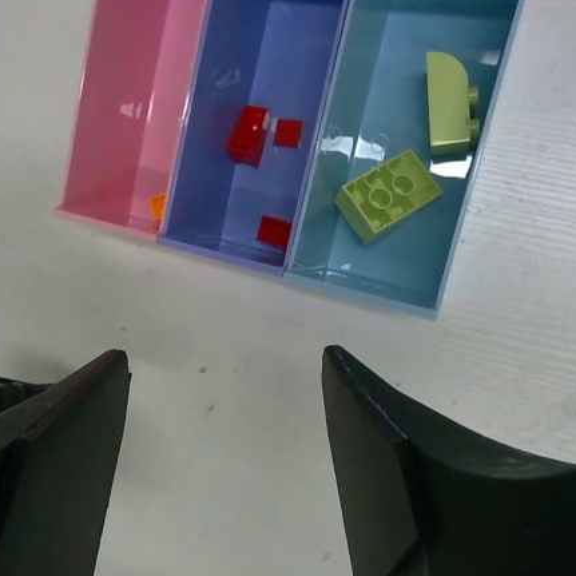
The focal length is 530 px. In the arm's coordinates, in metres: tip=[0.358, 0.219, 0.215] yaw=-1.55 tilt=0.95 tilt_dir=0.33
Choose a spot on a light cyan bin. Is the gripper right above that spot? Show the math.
Light cyan bin: pixel (468, 20)
Spot straight below the gripper: (356, 325)
Gap right in the image ≈ 0.066 m
Gap up in the image ≈ 0.167 m
Image right, in the arm's axes = (cos(yaw), sin(yaw)) = (cos(-1.55), sin(-1.55)) = (0.021, -1.000)
Image up, in the arm's axes = (-sin(yaw), cos(yaw)) = (1.000, 0.021)
Move = gap right × image right + gap up × image up = 0.066 × (0.021, -1.000) + 0.167 × (1.000, 0.021) = (0.168, -0.062) m
Goal = tip + move = (0.358, 0.219) + (0.168, -0.062) = (0.526, 0.157) m
Distance to move = √(0.168² + (-0.062)²) = 0.179 m
Lined up (within 0.02 m)? 0.179 ≥ 0.02, so no
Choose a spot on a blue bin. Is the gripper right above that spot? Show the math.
Blue bin: pixel (214, 87)
Spot straight below the gripper: (356, 325)
Gap right in the image ≈ -0.065 m
Gap up in the image ≈ 0.135 m
Image right, in the arm's axes = (cos(yaw), sin(yaw)) = (cos(-1.55), sin(-1.55)) = (0.021, -1.000)
Image up, in the arm's axes = (-sin(yaw), cos(yaw)) = (1.000, 0.021)
Move = gap right × image right + gap up × image up = -0.065 × (0.021, -1.000) + 0.135 × (1.000, 0.021) = (0.134, 0.068) m
Goal = tip + move = (0.358, 0.219) + (0.134, 0.068) = (0.492, 0.287) m
Distance to move = √(0.134² + 0.068²) = 0.150 m
Lined up (within 0.02 m)? 0.150 ≥ 0.02, so no
